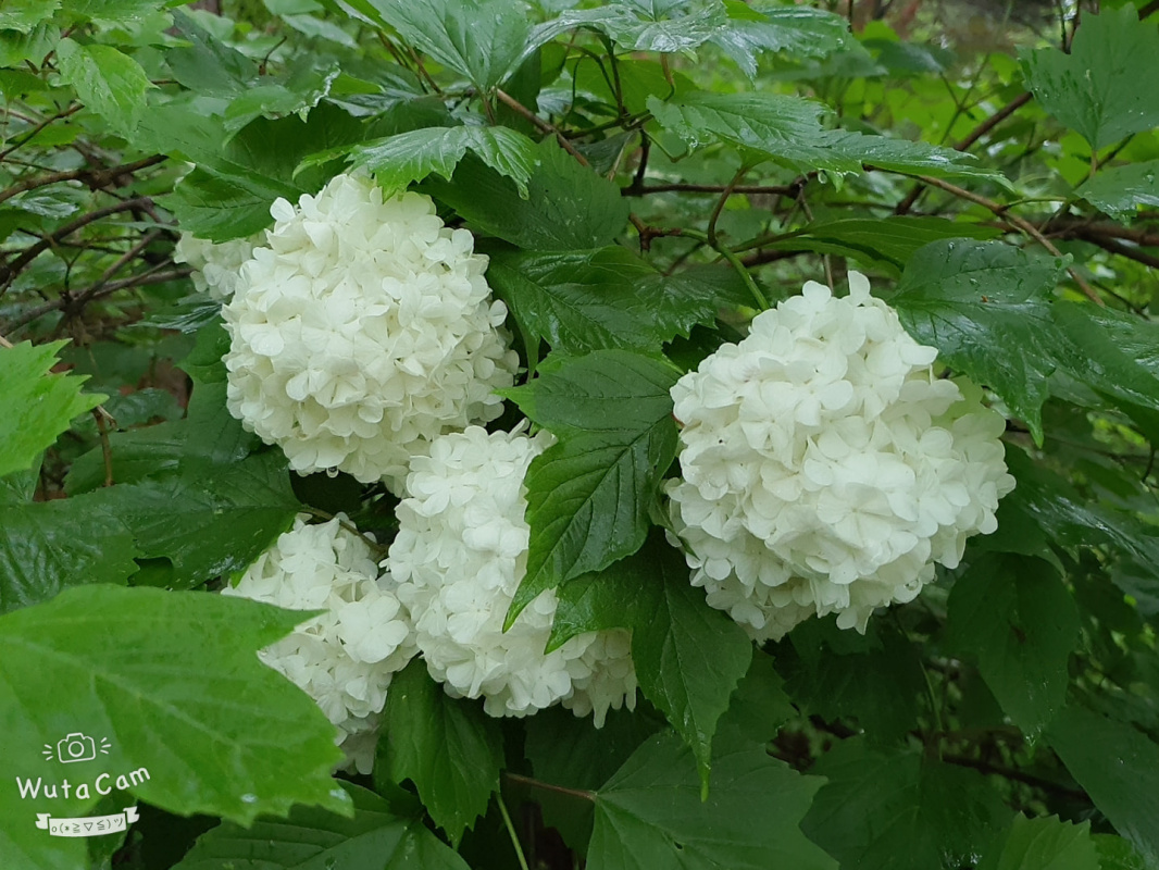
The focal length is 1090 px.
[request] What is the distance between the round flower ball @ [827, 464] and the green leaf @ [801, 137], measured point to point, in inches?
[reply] Somewhere around 3.6 inches.
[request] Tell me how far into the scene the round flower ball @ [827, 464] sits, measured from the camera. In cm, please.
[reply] 24.0 centimetres from the camera.
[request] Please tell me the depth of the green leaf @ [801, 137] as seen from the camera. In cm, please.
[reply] About 28.0 centimetres from the camera.
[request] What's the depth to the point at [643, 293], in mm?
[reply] The depth is 292 millimetres.
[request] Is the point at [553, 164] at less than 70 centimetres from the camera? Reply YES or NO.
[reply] YES
